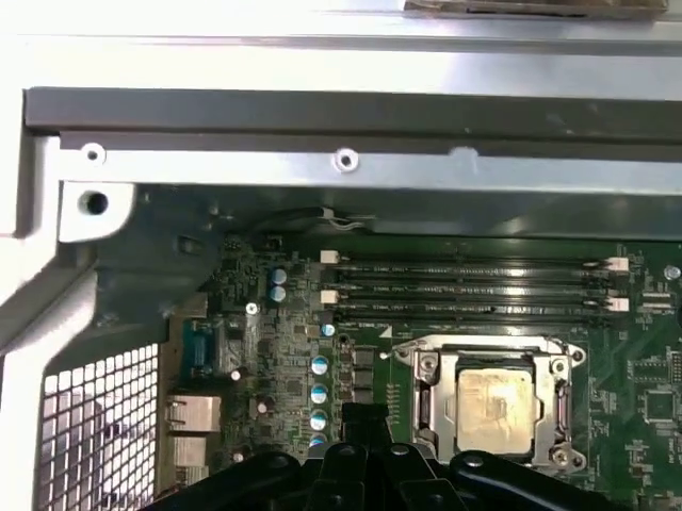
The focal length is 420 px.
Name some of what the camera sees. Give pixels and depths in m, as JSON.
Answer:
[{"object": "cpu", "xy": [492, 410], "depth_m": 0.217}]

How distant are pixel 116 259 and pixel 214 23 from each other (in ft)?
0.71

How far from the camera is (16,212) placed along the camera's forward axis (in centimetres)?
8.2

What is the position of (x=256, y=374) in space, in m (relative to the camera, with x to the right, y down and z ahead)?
(-0.044, 0.061, 0.227)

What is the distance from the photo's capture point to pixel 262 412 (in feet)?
0.74

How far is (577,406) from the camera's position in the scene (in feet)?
0.74

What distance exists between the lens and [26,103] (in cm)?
8.3

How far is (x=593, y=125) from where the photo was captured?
0.08m

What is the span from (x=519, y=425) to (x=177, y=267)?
18.5 centimetres

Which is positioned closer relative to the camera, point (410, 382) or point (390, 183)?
point (390, 183)

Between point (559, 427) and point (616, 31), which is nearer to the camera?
point (559, 427)

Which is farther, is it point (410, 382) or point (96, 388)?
point (410, 382)

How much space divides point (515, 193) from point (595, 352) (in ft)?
0.62

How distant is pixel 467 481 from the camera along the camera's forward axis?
0.10 metres

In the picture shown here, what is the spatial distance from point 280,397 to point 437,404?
83mm

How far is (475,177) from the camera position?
0.08 metres

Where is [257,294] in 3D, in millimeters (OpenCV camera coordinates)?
(-44, 18, 229)

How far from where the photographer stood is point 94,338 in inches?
5.50
